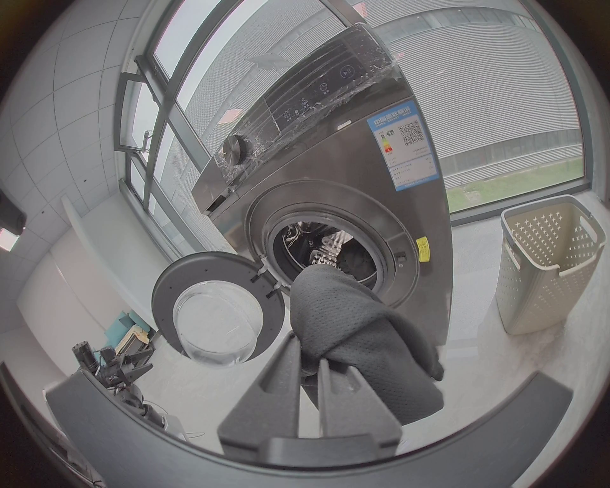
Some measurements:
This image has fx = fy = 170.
Not the pixel distance, the real one: how far is point column 177, row 143 from point column 432, row 337? Answer in cm.
approximately 237.5 cm
Tell which is farther away: point column 261, row 261 or point column 201, row 270.
point column 261, row 261
Report the depth value at point column 207, row 263. Answer in cm.
approximately 42.9 cm
From the camera's point of view, which is nearer: point column 389, row 165 or point column 365, row 229?
point column 389, row 165
How far from the camera would you say point column 177, row 143 is? Answer in cm.
approximately 128.1 cm
Does point column 432, row 337 lie beyond 30 cm of the camera? Write 1 for yes and 0 for no.
1
Point column 365, row 229 is how far from point column 201, row 270? Answer in cm.
approximately 44.3 cm
